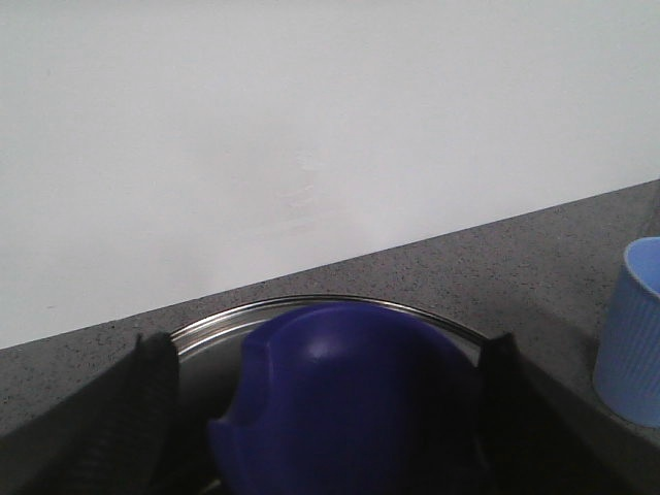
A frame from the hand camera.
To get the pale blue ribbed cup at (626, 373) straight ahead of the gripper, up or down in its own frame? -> down
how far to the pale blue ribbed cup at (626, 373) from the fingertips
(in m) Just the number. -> 0.286
